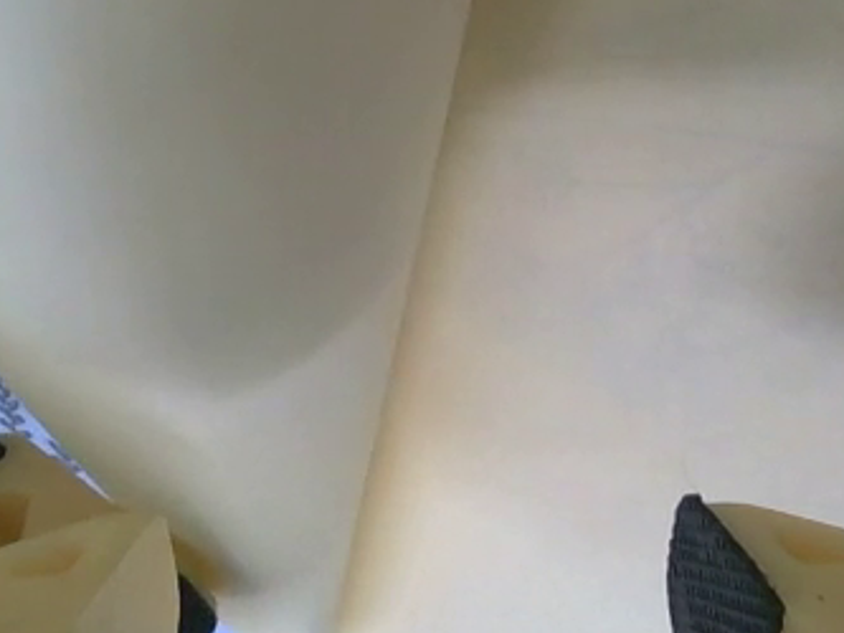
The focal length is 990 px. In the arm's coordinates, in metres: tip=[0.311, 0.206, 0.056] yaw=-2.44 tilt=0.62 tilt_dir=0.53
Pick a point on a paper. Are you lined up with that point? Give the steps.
Paper: pixel (614, 74)
Where the gripper would land if lowered vertically: (624, 352)
Gap right in the picture ~ -0.003 m
Gap up in the picture ~ 0.037 m
Picture right, in the arm's axes = (cos(yaw), sin(yaw)) = (cos(-2.44), sin(-2.44)) = (-0.764, -0.645)
Picture up, in the arm's axes = (-sin(yaw), cos(yaw)) = (0.645, -0.764)
Move = gap right * picture right + gap up * picture up = -0.003 * (-0.764, -0.645) + 0.037 * (0.645, -0.764) = (0.026, -0.026) m
Goal = tip + move = (0.311, 0.206) + (0.026, -0.026) = (0.337, 0.180) m
Length of the move = sqrt(0.026**2 + (-0.026)**2) = 0.037 m
Lined up (within 0.02 m)? 0.037 >= 0.02, so no
